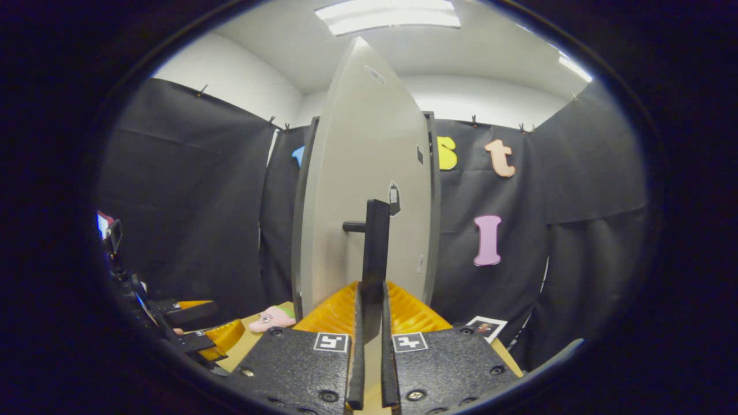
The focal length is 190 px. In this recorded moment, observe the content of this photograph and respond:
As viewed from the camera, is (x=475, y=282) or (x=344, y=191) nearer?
(x=344, y=191)

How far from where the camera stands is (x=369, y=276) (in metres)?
0.122

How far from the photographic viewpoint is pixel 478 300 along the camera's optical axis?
779 mm

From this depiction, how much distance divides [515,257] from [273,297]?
4.997ft

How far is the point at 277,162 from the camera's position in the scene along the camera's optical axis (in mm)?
1217

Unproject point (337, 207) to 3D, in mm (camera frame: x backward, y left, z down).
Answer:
(-140, 25, -4)

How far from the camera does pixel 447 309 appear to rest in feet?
2.689

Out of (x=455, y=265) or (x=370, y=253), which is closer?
(x=370, y=253)

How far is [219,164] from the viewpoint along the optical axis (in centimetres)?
78.1

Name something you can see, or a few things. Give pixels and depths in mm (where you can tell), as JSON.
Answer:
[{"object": "pink soft toy", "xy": [274, 317], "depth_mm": 591}, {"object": "small printed card", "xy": [485, 328], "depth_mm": 534}, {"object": "table", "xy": [254, 339]}, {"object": "door", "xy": [363, 173]}]

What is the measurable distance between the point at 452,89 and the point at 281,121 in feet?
5.180

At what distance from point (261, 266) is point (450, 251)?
1.205 m

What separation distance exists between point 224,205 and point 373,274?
1.123m

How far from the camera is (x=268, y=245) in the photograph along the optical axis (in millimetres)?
1085

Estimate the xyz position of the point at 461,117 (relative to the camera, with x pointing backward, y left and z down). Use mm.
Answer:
(-1038, -650, -764)

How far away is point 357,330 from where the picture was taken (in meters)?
0.076

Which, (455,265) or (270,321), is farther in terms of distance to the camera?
(455,265)

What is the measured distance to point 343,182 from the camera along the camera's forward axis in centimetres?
14.8
